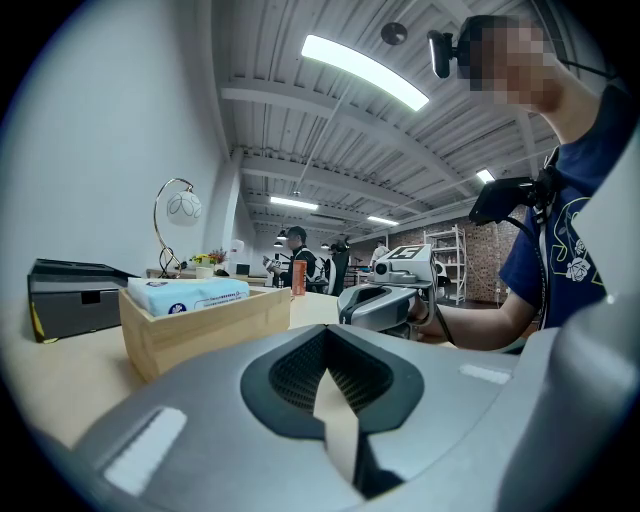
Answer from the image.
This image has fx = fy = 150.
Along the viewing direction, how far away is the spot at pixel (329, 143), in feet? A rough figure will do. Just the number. 8
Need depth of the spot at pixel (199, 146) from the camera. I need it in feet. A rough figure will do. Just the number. 4
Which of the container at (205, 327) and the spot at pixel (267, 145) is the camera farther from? spot at pixel (267, 145)
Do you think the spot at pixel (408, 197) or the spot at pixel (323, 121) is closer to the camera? spot at pixel (323, 121)
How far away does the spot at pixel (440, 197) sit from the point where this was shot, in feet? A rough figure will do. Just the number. 11
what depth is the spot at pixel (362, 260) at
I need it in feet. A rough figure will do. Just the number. 15
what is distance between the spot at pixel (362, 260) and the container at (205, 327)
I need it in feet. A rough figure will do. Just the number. 15
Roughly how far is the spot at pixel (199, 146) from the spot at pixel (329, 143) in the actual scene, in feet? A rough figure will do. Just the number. 7
